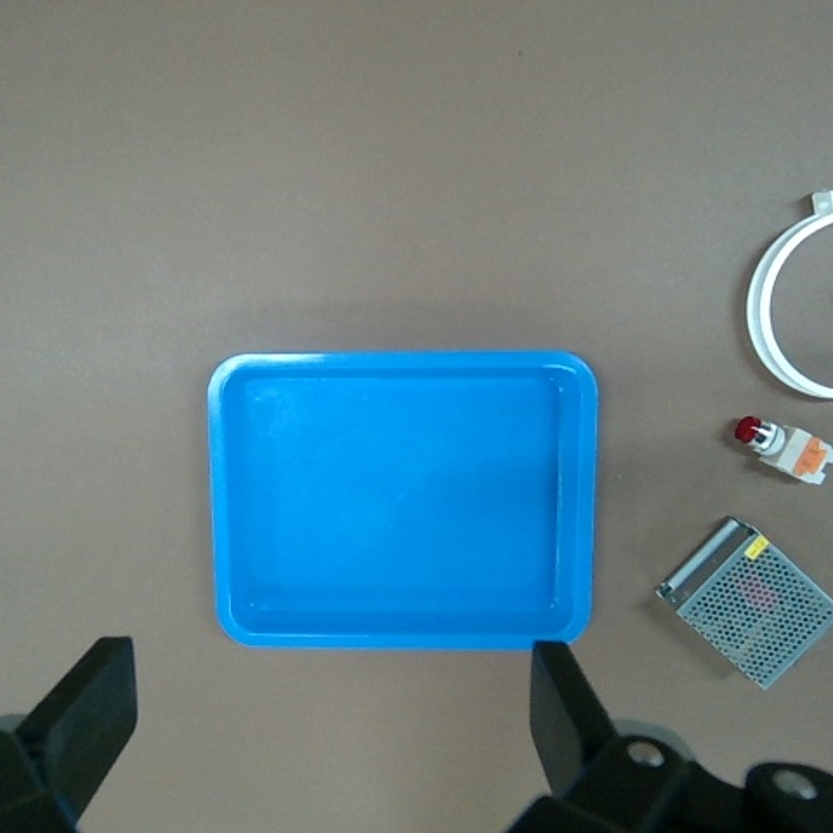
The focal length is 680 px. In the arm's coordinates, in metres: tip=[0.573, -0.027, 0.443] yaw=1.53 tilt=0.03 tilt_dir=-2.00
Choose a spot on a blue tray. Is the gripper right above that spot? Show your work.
Blue tray: pixel (401, 495)
Spot straight below the gripper: (378, 455)
Error right in the image ≈ 0.021 m
Error up in the image ≈ -0.038 m
Image right, in the arm's axes = (cos(yaw), sin(yaw)) = (cos(1.53), sin(1.53)) = (0.041, 0.999)
Image up, in the arm's axes = (-sin(yaw), cos(yaw)) = (-0.999, 0.041)
Move = error right × image right + error up × image up = 0.021 × (0.041, 0.999) + (-0.038) × (-0.999, 0.041) = (0.039, 0.019) m
Goal = tip + move = (0.573, -0.027) + (0.039, 0.019) = (0.612, -0.008) m
Length of the move = √(0.039² + 0.019²) = 0.043 m
Lined up (within 0.02 m)? 0.043 ≥ 0.02, so no
